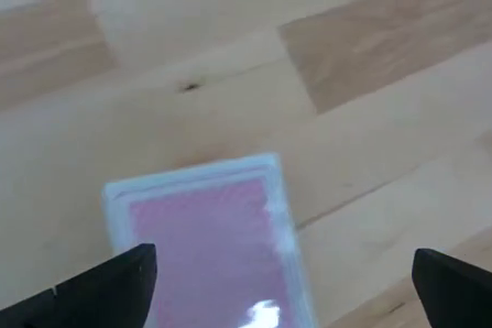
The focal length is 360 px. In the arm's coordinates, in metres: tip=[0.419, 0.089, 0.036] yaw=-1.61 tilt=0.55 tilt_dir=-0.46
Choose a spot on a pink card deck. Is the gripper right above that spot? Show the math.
Pink card deck: at (215, 280)
Spot straight below the gripper: (250, 257)
Gap right in the image ~ -0.015 m
Gap up in the image ~ -0.010 m
Image right, in the arm's axes = (cos(yaw), sin(yaw)) = (cos(-1.61), sin(-1.61)) = (-0.039, -0.999)
Image up, in the arm's axes = (-sin(yaw), cos(yaw)) = (0.999, -0.039)
Move = gap right * image right + gap up * image up = -0.015 * (-0.039, -0.999) + (-0.010) * (0.999, -0.039) = (-0.009, 0.015) m
Target = tip + move = (0.419, 0.089) + (-0.009, 0.015) = (0.410, 0.104) m
Length of the move = sqrt((-0.009)**2 + 0.015**2) = 0.017 m
Lined up (within 0.02 m)? 0.017 < 0.02, so yes
